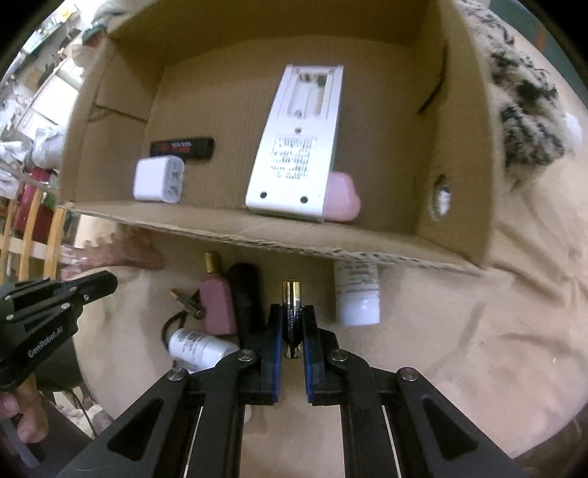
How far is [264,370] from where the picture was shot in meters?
0.072

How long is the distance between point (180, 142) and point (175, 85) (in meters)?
0.091

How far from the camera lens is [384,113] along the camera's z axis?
0.135 meters

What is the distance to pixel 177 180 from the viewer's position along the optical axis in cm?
18.0

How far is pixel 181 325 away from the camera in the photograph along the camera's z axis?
0.529 feet

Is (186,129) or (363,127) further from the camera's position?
(186,129)

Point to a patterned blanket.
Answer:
[529,99]

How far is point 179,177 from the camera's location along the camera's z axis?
18.1 centimetres

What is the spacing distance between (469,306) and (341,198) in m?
0.121

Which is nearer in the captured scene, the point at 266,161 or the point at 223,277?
the point at 266,161

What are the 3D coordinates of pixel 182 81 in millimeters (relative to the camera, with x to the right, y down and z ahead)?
(-121, -192, 172)

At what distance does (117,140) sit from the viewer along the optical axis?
159mm

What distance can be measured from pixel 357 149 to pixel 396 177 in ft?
0.113

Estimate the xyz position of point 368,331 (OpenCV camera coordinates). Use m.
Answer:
(0.050, 0.051, 0.137)

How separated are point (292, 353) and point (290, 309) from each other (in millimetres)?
23

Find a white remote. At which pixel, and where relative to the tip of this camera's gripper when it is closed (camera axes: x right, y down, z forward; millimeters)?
[297,146], offset (2, -100, -7)

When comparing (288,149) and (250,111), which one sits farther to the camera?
(250,111)

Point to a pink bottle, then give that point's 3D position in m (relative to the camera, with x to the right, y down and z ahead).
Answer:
[217, 305], at (-0.053, 0.035, 0.150)

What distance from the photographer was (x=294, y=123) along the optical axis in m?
0.124

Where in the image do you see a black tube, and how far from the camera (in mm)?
[244,298], 150 mm

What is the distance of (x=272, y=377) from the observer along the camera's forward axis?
6.9 cm
